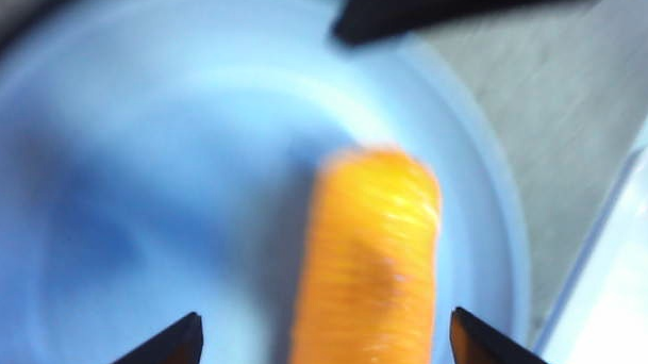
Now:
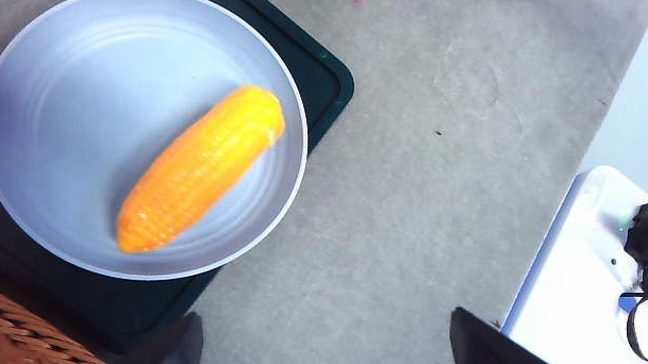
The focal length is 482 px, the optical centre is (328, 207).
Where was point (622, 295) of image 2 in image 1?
out of view
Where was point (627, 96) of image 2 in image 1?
out of view
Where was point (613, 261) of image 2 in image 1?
out of view
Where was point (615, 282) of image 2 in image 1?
out of view
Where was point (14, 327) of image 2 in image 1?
out of view
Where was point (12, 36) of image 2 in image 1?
out of view
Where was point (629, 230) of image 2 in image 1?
out of view
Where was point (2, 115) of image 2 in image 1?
out of view
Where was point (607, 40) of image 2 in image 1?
out of view
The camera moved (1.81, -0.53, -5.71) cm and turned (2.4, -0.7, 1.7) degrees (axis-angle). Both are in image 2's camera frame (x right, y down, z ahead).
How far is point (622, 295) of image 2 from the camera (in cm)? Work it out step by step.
In image 1: out of view, so can't triangulate
Depth ≈ 42.5 cm
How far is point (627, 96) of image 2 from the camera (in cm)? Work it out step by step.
In image 1: out of view, so can't triangulate
Depth ≈ 49.0 cm
